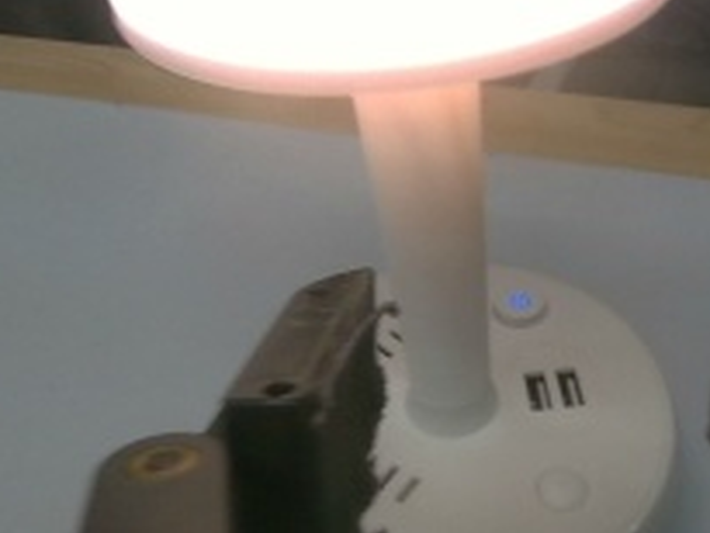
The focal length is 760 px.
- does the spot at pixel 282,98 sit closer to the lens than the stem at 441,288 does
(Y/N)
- N.
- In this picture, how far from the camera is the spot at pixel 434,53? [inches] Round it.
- Around 4 inches.
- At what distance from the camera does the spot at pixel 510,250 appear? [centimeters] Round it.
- Around 29 centimeters.
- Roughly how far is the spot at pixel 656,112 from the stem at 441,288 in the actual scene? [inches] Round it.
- Around 11 inches.
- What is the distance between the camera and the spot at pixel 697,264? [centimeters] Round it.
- Around 27 centimeters.
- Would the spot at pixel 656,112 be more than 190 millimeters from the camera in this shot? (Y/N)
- Y.
